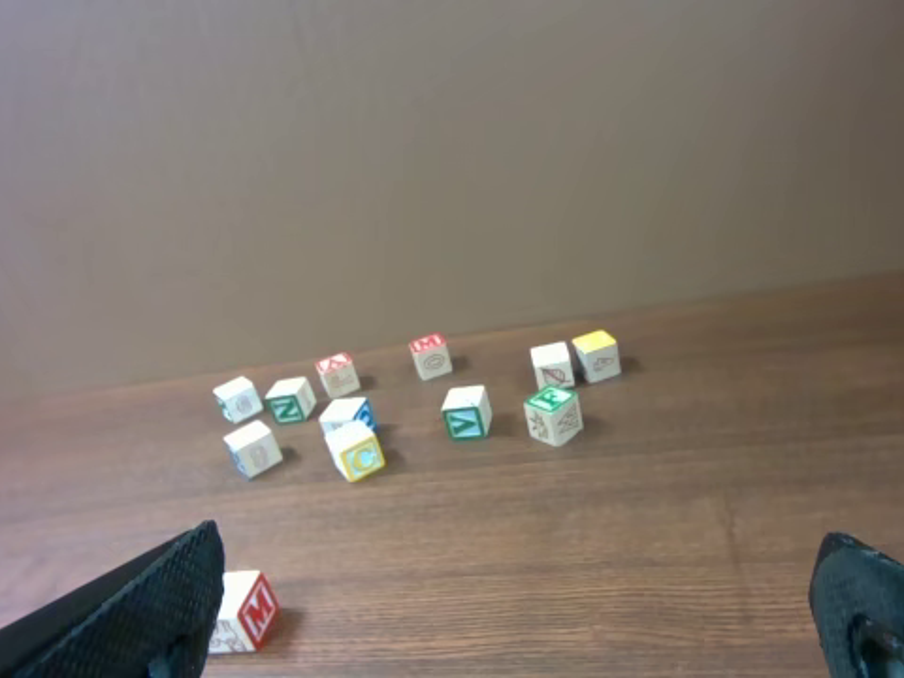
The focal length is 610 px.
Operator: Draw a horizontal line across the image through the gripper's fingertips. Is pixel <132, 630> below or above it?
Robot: below
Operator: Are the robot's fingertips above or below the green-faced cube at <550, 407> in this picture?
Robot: below
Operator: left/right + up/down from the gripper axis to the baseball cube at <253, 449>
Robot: 8.2 inches to the left, 8.1 inches down
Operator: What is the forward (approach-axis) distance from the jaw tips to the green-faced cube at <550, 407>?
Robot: 11.7 inches
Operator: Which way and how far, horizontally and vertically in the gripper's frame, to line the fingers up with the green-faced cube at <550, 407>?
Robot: 0.8 inches to the right, 6.0 inches down
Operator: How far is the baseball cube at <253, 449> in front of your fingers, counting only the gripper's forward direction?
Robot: 12.7 inches
